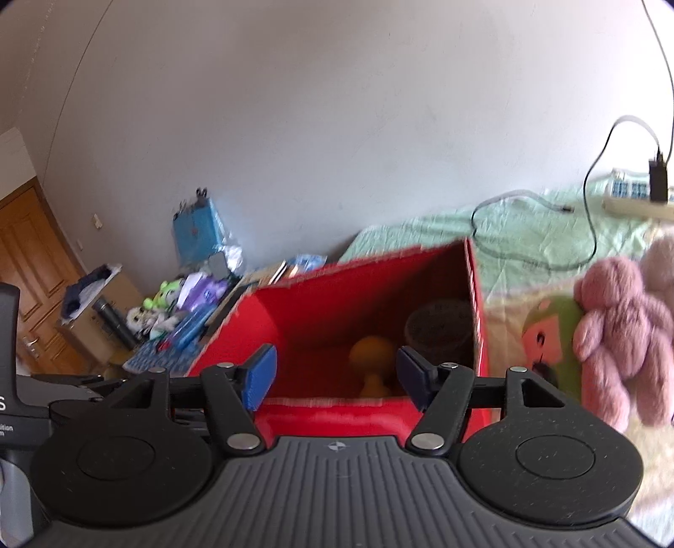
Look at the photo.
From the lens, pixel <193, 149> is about eighty-five centimetres away.
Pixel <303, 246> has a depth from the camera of ninety centimetres.
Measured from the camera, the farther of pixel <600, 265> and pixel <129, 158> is pixel <129, 158>.
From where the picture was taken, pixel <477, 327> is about twenty centimetres away.
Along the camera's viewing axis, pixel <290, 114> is sixty-eight centimetres out.
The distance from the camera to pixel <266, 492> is four centimetres.
